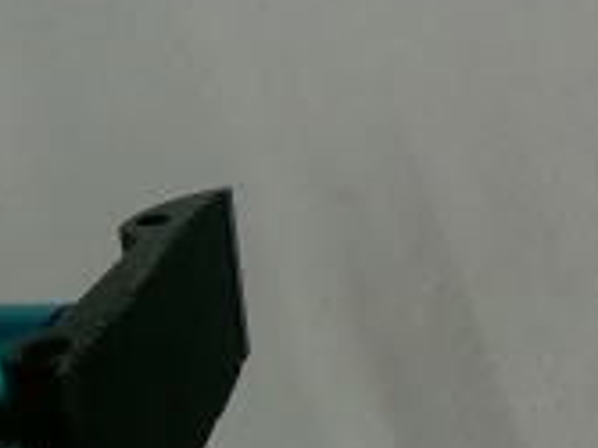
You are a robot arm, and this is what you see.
depth at the bare white table cover located at [513, 112]:
19.3cm
estimated depth of pixel [474, 234]:
19.1cm
pixel [119, 48] camera range:
20.9cm
depth reading for pixel [456, 59]:
19.6cm
